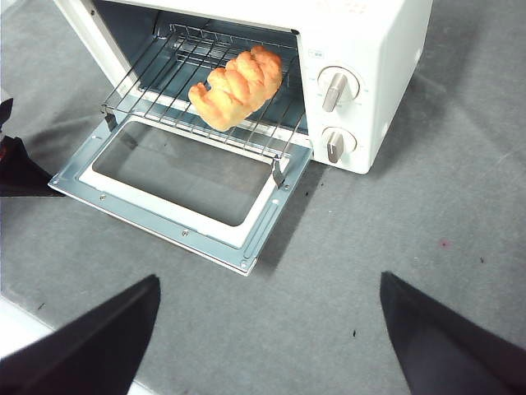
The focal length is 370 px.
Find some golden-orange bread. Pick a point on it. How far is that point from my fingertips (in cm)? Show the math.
Where the fingertips would meet: pixel (272, 285), depth ≈ 12.3 cm
Golden-orange bread: pixel (249, 80), depth ≈ 39.4 cm
Forward = object depth - fingertip depth = 39.4 - 12.3 = 27.1 cm
Right of the fingertips ≈ -2.3 cm
Down from the fingertips ≈ -15.3 cm
Distance = √(forward² + right² + down²) = √(27.1² + (-2.3)² + (-15.3)²) = 31.2 cm
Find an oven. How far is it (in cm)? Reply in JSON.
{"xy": [205, 188], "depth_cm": 47.3}
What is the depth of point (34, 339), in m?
0.404
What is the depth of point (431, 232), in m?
0.393
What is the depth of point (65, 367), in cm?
7.5
